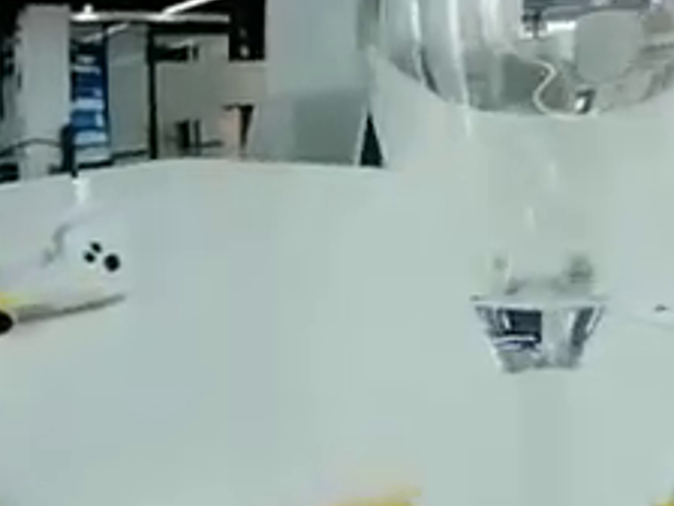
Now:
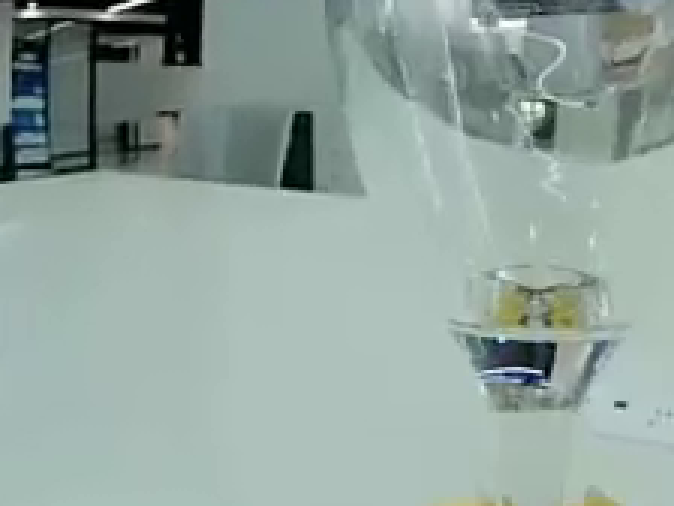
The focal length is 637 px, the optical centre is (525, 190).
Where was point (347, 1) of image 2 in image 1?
moved
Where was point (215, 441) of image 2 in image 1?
[348, 358]
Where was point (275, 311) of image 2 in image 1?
[381, 263]
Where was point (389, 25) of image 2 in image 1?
moved
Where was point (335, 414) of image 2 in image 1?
[454, 335]
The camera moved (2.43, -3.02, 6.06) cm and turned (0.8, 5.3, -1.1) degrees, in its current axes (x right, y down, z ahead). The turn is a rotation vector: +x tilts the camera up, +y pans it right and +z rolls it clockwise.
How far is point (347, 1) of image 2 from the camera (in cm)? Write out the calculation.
Same point in image 1: it moved, so can't triangulate
Estimated depth ~ 7.9 cm
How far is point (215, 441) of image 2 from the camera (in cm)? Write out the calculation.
Same point in image 1: (348, 358)
Lens distortion: too large to triangulate
Estimated depth ~ 29.6 cm
